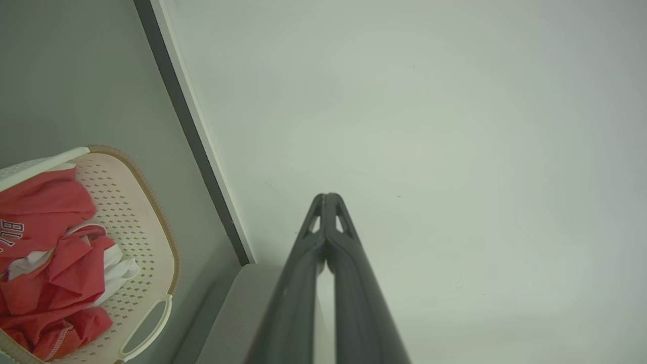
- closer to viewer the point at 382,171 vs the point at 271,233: the point at 382,171
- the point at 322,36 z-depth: 52.7 centimeters
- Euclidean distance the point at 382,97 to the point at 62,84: 60.4 centimeters
